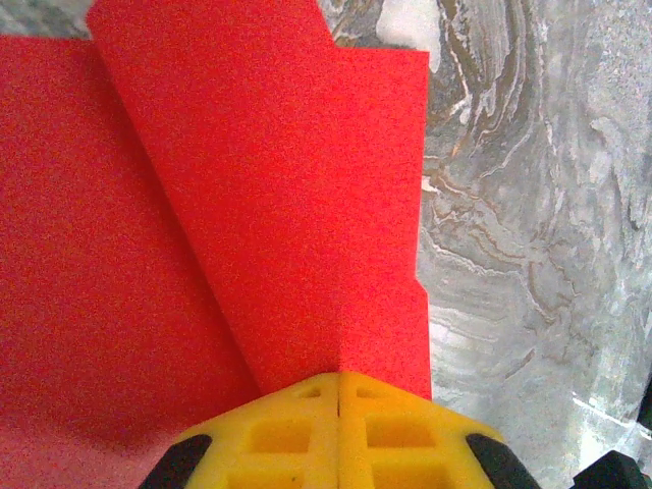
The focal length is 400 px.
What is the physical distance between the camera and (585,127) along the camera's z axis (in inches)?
6.03

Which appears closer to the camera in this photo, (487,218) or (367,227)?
(367,227)

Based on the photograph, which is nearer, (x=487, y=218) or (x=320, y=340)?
(x=320, y=340)

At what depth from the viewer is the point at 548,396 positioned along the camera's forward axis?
8.30 inches

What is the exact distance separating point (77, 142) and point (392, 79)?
0.057 metres

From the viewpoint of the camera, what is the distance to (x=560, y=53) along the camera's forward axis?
5.01 inches

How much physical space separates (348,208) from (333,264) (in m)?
0.011

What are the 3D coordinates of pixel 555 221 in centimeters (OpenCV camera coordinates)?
(9.0, -0.9, 15.8)

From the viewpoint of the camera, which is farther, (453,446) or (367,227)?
(367,227)

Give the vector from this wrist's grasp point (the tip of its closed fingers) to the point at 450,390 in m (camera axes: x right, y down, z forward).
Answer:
(0.041, 0.016, 0.047)

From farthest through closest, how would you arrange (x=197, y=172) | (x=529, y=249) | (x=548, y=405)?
(x=548, y=405), (x=529, y=249), (x=197, y=172)

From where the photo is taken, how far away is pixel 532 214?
14.4 centimetres

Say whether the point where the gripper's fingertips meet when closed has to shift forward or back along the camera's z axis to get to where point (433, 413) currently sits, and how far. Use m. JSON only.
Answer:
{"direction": "back", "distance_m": 0.023}

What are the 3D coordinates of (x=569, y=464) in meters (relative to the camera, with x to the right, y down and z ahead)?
(0.171, 0.156, 0.282)

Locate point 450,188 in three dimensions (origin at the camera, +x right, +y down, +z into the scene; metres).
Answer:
(0.033, -0.015, 0.109)

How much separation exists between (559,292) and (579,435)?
0.164m

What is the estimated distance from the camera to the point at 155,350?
0.064 m

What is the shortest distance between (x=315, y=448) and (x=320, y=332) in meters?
0.024

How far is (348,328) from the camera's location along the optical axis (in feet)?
0.284

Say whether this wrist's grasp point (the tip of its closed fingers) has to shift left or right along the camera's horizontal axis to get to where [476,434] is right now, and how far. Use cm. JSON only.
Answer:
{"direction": "right", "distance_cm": 2.2}

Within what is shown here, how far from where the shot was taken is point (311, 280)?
76 mm

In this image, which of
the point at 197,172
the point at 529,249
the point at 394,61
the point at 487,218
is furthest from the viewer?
the point at 529,249

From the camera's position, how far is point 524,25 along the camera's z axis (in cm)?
11.1

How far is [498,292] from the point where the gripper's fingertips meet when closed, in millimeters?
79

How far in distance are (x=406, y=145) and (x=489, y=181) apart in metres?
0.048

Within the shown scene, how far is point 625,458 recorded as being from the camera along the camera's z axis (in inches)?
6.02

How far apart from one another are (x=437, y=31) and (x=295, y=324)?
0.072 metres
